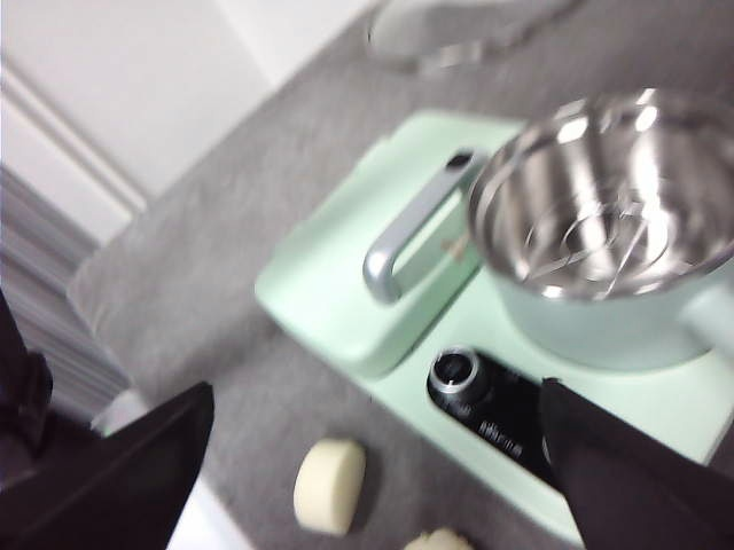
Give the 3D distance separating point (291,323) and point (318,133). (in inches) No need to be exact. About 17 in
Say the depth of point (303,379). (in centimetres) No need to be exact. About 48 cm
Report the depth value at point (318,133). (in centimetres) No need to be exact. About 76 cm
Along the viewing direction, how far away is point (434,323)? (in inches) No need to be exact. About 15 in
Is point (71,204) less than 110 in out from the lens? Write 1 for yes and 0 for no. 1
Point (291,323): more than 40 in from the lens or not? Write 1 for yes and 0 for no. 0
